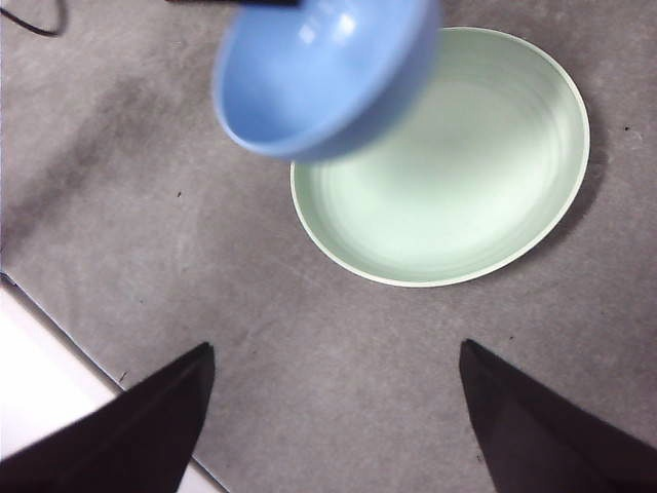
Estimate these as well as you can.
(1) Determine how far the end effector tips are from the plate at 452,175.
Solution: 0.234 meters
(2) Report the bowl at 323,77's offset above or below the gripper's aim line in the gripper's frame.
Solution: up by 0.064 meters
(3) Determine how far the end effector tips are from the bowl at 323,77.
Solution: 0.234 meters
